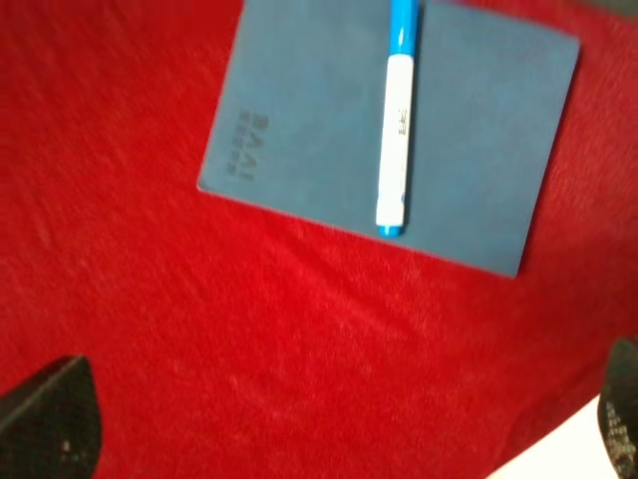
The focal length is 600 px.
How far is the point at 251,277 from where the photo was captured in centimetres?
40.5

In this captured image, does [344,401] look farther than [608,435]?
Yes

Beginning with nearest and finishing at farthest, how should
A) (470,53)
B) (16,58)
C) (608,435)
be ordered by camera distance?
(608,435) < (470,53) < (16,58)

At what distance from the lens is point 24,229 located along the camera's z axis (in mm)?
410

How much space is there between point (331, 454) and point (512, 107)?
25.3cm

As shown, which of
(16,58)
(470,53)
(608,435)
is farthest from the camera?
(16,58)

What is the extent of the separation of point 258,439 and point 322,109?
8.68 inches

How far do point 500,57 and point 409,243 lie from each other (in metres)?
0.131

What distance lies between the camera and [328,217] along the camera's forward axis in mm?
386

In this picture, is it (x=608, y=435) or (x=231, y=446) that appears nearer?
(x=608, y=435)

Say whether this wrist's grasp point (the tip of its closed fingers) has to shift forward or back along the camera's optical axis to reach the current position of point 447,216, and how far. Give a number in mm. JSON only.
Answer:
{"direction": "forward", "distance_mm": 258}

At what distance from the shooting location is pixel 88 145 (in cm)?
40.9

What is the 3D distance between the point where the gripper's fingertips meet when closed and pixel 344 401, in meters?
0.288

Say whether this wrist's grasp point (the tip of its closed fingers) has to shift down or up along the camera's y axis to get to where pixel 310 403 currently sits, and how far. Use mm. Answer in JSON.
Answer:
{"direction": "down", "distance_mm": 76}

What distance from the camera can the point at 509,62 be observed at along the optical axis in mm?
384

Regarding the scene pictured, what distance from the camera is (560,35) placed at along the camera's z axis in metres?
0.387

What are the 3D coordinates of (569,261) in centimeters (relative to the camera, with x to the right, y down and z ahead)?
(15.9, 1.2, 39.7)

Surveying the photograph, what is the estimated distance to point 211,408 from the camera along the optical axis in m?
0.405

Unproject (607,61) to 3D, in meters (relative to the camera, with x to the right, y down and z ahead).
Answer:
(0.182, -0.117, 0.394)

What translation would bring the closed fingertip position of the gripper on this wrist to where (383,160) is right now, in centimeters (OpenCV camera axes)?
(3.2, -8.1, 24.8)

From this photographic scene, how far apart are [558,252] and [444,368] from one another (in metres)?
0.106

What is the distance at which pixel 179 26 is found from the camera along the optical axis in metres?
0.405

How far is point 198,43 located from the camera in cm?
40.5

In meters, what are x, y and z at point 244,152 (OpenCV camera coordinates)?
(-0.051, -0.058, 0.386)

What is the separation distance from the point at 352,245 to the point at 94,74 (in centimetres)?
20.7

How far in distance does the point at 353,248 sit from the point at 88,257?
17.8cm
